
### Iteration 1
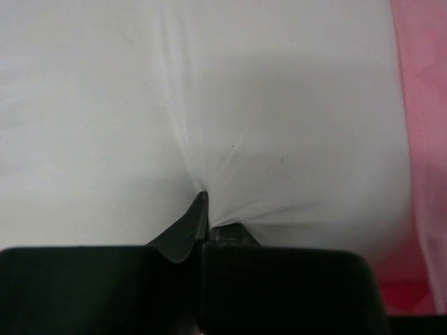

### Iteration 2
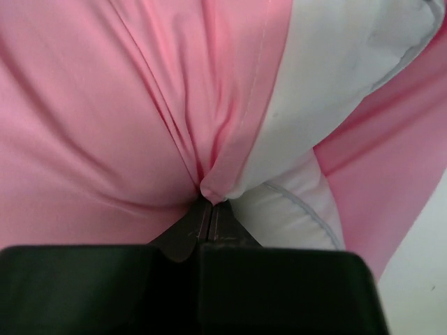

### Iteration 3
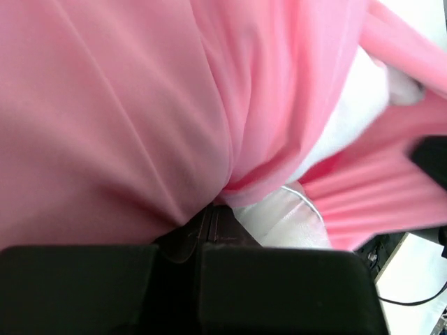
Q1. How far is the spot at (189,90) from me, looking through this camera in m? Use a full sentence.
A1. The spot at (189,90) lies at roughly 0.115 m from the camera.

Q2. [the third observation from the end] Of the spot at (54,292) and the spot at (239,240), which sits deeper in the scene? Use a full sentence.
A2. When the spot at (54,292) and the spot at (239,240) are compared by camera distance, the farther is the spot at (239,240).

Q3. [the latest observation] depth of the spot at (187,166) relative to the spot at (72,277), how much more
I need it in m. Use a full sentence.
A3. The difference in camera distance, the spot at (187,166) minus the spot at (72,277), is 0.081 m.

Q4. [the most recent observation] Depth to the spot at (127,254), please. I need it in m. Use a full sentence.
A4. The camera's distance to the spot at (127,254) comes out to 0.034 m.

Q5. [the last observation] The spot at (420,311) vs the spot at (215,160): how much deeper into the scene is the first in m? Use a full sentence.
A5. Relative to the spot at (215,160), the spot at (420,311) is further back by 0.412 m.

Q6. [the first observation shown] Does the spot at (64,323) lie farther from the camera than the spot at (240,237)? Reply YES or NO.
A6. NO

